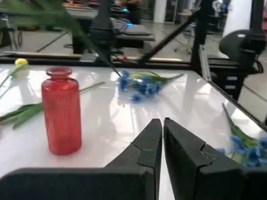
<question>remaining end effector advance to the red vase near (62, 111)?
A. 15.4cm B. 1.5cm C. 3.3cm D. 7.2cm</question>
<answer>A</answer>
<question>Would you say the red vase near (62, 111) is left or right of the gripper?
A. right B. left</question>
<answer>B</answer>
